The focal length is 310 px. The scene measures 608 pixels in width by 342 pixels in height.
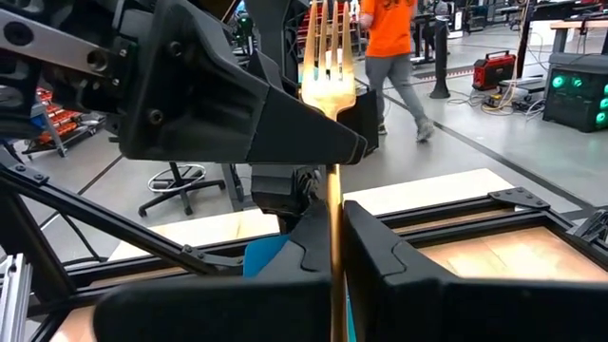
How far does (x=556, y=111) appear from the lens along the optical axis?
9.421 feet

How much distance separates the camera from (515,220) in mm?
456

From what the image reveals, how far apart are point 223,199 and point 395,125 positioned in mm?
2116

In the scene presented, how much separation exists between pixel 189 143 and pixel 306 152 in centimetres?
4.4

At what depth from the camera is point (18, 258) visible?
0.39 metres

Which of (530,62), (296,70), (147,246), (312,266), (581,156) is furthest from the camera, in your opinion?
(530,62)

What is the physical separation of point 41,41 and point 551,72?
378.3cm

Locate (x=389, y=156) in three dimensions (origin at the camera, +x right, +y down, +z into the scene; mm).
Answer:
(775, -140, 2776)

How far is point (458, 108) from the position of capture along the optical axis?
367.9 cm

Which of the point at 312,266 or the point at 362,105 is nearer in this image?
the point at 312,266

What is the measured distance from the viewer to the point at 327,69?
141 millimetres

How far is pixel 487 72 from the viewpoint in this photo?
12.608 feet

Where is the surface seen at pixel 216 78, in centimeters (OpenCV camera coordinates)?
(-3.2, -3.5, 11.5)

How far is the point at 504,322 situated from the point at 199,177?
2.74m

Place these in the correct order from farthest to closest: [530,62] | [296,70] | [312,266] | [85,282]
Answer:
1. [530,62]
2. [85,282]
3. [296,70]
4. [312,266]

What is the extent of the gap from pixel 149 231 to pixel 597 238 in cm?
59.6

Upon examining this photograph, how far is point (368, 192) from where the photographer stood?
63.4cm

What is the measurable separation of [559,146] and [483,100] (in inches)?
55.73

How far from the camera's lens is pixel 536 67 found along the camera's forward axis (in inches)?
151.26

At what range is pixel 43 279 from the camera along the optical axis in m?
0.42

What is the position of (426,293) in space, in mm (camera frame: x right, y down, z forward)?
(18, 18, 45)

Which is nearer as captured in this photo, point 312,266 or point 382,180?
point 312,266

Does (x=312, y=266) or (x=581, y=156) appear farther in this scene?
(x=581, y=156)
